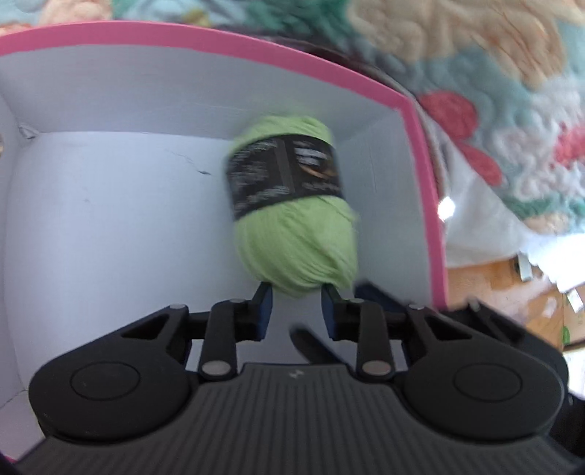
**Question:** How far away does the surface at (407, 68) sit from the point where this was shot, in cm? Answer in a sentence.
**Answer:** From where the picture was taken, the surface at (407, 68) is about 13.8 cm away.

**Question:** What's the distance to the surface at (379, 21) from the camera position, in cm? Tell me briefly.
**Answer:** The surface at (379, 21) is at a depth of 10.5 cm.

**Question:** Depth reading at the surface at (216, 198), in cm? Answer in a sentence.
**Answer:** From the viewpoint of this photo, the surface at (216, 198) is 20.0 cm away.

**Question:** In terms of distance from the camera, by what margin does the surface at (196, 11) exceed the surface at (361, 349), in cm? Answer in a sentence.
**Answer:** From the camera, the surface at (196, 11) is more distant than the surface at (361, 349) by 4.2 cm.

